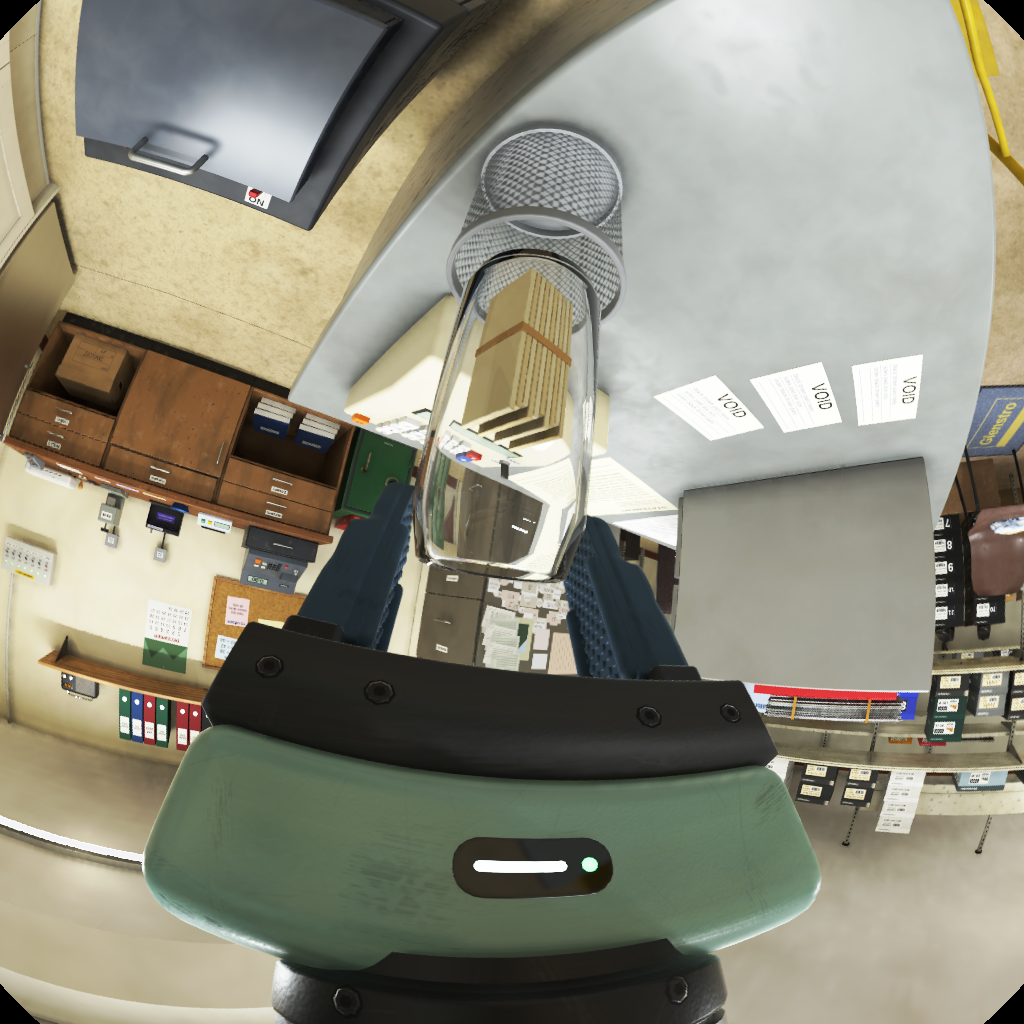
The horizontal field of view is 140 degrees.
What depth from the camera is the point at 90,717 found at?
4.606 feet

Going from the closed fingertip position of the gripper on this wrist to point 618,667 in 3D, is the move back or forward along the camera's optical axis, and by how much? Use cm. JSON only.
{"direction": "back", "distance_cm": 6.4}

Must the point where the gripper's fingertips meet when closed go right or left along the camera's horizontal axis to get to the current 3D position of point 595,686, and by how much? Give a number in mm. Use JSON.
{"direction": "right", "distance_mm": 21}

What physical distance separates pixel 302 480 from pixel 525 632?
1384 mm

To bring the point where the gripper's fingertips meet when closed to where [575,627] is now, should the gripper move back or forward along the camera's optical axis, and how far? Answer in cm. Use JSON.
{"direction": "back", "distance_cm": 2.4}

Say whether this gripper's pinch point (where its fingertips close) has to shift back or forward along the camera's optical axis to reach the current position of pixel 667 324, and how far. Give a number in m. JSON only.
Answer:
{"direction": "forward", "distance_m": 0.151}

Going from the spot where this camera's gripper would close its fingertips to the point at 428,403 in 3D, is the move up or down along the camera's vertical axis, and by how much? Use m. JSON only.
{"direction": "up", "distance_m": 0.104}

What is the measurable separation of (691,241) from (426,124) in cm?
88.8

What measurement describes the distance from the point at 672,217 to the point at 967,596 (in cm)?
293.2

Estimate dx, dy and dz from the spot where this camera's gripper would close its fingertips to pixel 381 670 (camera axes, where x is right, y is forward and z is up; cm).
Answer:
(-1.3, -9.4, -1.7)

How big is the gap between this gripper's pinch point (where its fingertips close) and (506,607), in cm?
155.6

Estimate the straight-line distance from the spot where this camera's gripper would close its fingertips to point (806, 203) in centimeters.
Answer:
26.4

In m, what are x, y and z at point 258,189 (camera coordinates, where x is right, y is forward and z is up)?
(-0.251, 0.274, 0.319)

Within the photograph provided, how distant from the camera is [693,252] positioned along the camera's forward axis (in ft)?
0.741

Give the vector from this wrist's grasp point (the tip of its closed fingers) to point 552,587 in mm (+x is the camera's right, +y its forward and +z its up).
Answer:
(187, 1686, -328)

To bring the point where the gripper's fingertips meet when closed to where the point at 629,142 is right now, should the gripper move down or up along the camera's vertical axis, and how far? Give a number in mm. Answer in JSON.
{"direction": "up", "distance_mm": 207}

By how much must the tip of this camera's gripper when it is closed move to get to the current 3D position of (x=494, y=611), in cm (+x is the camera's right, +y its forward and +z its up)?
(-6.2, 146.1, -38.2)

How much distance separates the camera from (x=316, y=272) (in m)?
1.174

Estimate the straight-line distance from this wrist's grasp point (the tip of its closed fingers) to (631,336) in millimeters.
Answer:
262

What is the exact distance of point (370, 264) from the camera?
0.284 meters
